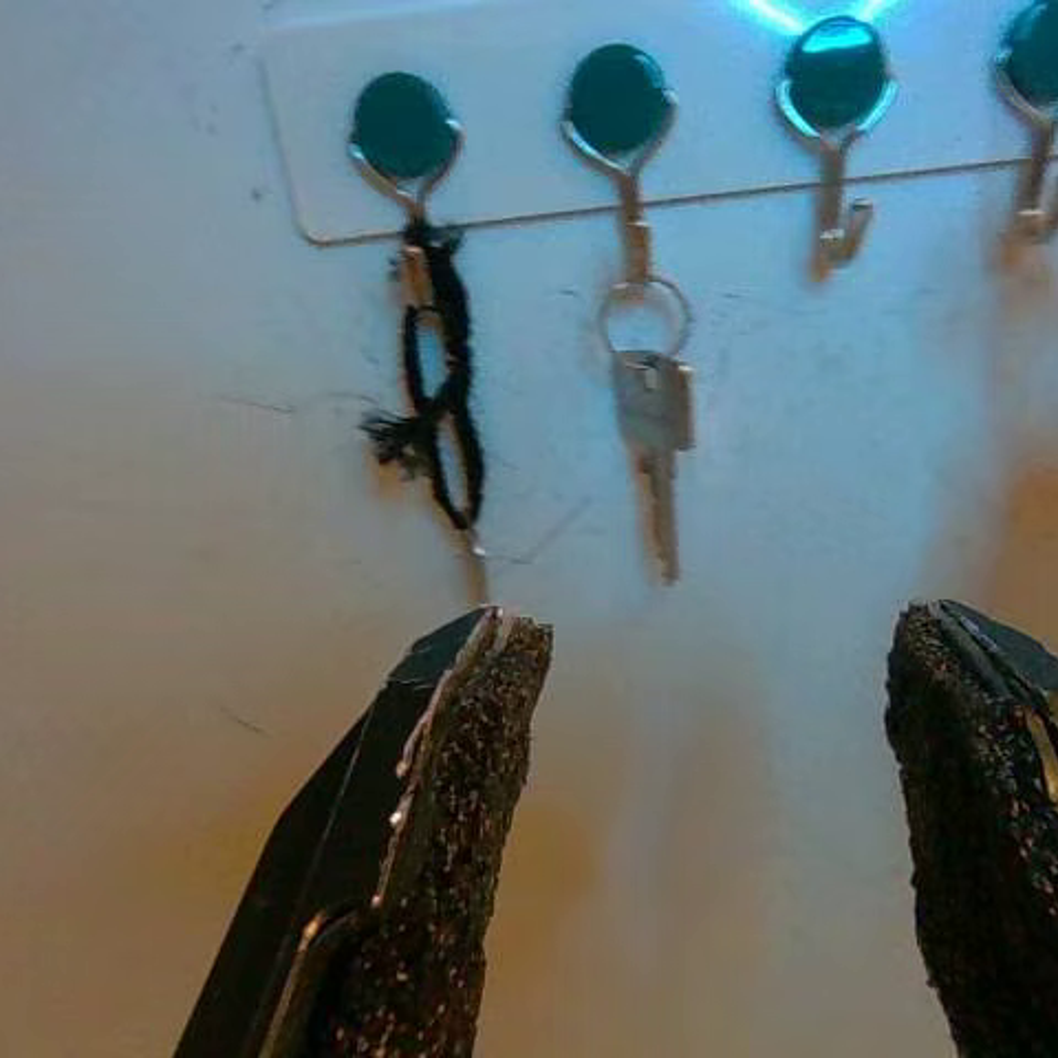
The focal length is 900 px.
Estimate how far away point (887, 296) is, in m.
0.17
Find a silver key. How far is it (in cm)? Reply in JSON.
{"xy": [649, 380], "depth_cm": 17.3}
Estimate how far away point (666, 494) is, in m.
0.18
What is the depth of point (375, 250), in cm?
16.3
